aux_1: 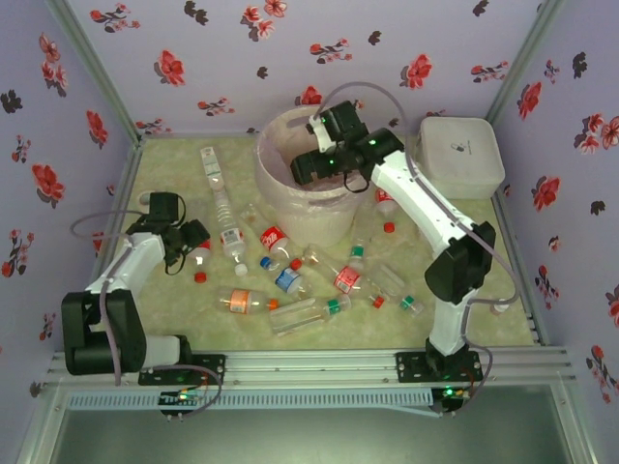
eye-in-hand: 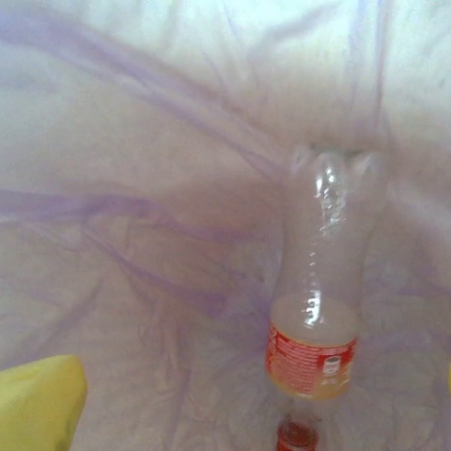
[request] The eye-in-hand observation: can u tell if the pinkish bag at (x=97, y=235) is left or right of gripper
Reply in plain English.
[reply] I'm going with left.
